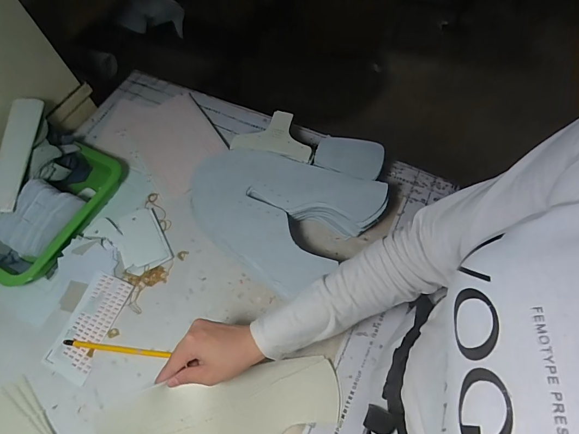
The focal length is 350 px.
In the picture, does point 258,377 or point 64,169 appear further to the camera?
point 64,169

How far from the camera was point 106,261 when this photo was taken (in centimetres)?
55.1

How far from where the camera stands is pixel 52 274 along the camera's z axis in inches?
22.31

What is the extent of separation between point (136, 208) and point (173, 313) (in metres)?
0.207

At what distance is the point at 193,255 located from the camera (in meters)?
0.572

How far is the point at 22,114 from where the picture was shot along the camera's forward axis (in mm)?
566

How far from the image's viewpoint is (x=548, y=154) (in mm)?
255

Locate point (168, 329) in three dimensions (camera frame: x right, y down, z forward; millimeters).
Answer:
(-178, 165, 513)

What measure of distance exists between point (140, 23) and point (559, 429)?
1288 mm

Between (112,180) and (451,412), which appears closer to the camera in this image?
(451,412)

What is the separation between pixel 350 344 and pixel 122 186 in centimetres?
48.4

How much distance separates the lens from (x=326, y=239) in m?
0.566

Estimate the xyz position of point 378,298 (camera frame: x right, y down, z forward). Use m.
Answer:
(0.100, 0.092, 0.391)

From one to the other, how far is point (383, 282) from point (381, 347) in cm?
14.3

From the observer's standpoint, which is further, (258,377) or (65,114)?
(65,114)

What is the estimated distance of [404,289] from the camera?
1.289 feet

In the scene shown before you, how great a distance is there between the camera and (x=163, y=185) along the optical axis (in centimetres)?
64.0

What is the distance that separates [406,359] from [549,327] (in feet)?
0.663

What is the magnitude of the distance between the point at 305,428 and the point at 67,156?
59.9 centimetres

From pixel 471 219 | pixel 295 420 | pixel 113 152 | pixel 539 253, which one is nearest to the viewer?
pixel 539 253

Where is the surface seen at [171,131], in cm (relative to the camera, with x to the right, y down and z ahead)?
(-23.6, -17.1, 69.5)

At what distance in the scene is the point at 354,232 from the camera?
0.542m

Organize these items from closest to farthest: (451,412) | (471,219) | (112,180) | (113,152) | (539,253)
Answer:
(539,253)
(451,412)
(471,219)
(112,180)
(113,152)
